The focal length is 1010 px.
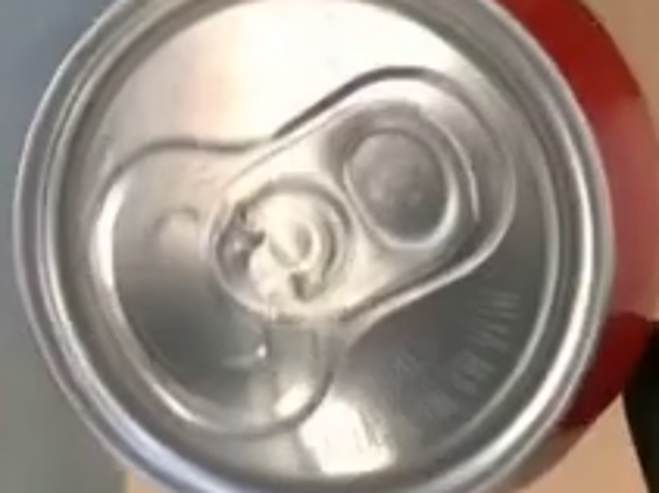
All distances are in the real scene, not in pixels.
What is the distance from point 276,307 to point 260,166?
0.012 metres

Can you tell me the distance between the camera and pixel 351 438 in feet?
0.296

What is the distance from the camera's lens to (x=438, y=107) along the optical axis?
0.086m

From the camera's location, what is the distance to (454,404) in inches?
3.47

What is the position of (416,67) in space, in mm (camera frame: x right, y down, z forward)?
(7, -15, 86)

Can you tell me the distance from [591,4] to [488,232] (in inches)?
5.05

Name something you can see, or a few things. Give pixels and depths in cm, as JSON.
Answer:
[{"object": "red can", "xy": [338, 232], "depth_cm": 8.8}]

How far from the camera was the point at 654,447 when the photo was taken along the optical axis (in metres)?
0.112

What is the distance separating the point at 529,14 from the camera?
3.38 inches

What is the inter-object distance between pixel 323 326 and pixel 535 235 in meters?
0.019

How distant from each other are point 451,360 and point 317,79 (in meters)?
0.026

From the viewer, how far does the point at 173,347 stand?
0.303 feet

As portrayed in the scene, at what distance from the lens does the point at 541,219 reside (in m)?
0.086

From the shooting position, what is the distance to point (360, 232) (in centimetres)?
8.8

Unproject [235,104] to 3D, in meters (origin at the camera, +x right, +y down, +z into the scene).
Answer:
(-0.008, -0.013, 0.088)
